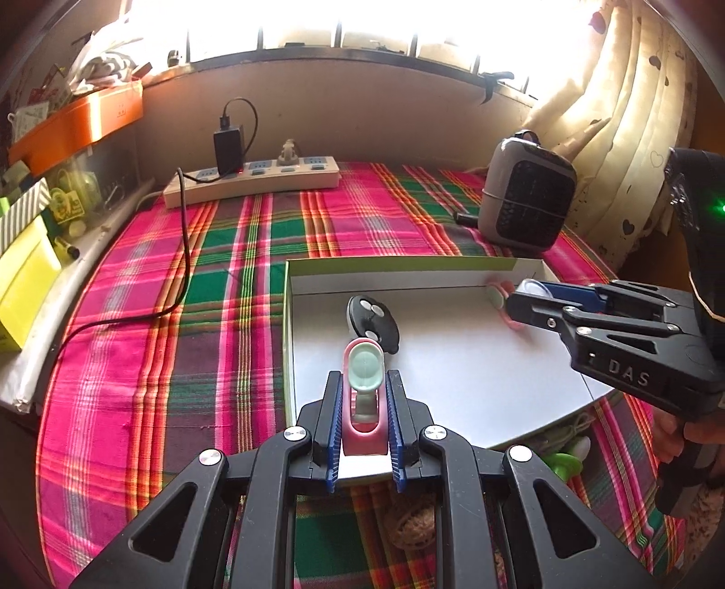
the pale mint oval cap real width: 0.014 m
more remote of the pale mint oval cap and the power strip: the power strip
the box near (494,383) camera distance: 0.178 m
